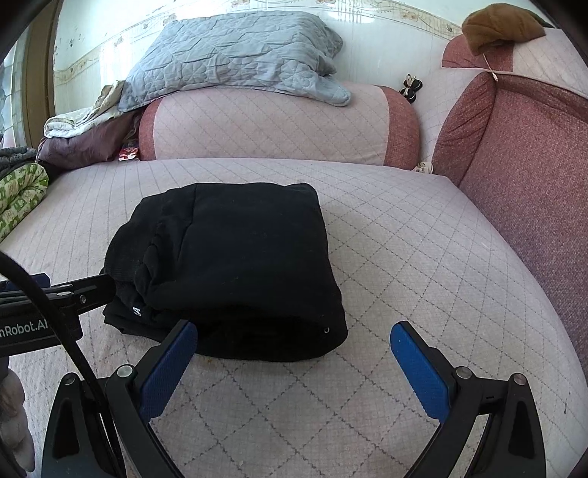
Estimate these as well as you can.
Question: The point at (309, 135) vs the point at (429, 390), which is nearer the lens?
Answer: point at (429, 390)

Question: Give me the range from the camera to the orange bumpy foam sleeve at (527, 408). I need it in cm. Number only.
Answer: No orange bumpy foam sleeve visible

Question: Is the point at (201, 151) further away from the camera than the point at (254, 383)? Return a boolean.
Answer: True

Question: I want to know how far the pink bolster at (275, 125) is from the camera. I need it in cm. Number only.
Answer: 51.8

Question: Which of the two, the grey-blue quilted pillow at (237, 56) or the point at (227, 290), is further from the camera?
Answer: grey-blue quilted pillow at (237, 56)

